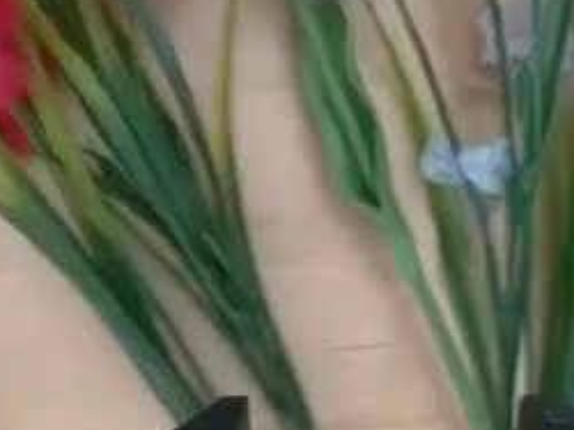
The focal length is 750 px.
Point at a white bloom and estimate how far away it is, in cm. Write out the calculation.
Position in the image: (481, 166)
Edge pixels: (421, 166), (510, 166)
Size in the image = 510 − 421 = 89 px
Real size ≈ 2.4 cm
Depth = focal length × real size ÷ size in the image = 750 × 2.4 ÷ 89 = 20.2 cm
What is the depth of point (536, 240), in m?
0.213
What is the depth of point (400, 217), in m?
0.204
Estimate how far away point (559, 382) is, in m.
0.219
